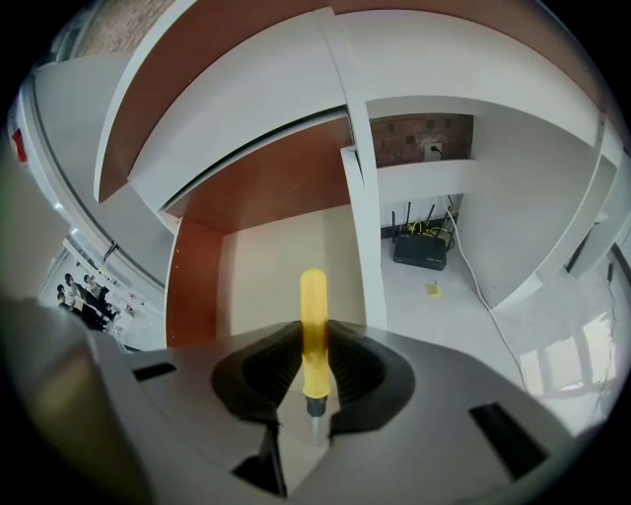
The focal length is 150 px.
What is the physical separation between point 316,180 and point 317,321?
150mm

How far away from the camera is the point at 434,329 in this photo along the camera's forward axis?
1.537ft

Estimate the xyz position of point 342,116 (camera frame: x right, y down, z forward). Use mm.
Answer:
(22, -106, 94)

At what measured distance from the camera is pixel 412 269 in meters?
0.586

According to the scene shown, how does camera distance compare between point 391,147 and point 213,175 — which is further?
point 391,147

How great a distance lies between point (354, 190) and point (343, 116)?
0.063 metres

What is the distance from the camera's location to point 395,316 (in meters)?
0.551

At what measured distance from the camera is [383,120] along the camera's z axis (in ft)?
1.341

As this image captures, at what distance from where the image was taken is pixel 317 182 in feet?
0.563

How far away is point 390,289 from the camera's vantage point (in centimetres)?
59.6

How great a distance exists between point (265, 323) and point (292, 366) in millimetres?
134

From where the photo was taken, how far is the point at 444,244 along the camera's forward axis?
0.561m

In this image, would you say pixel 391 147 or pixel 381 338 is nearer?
pixel 381 338

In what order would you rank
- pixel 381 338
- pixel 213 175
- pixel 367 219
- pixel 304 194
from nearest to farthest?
pixel 381 338, pixel 367 219, pixel 213 175, pixel 304 194

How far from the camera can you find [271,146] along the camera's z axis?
119 mm

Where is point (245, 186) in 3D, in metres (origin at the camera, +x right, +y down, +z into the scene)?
(-0.087, -0.078, 0.168)

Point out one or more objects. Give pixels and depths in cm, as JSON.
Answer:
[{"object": "router", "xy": [426, 246], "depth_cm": 59.8}, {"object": "yellow-handled screwdriver", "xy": [313, 321], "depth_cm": 11.0}, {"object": "open drawer", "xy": [281, 267], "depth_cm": 22.4}]

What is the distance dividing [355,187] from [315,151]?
5.9 centimetres
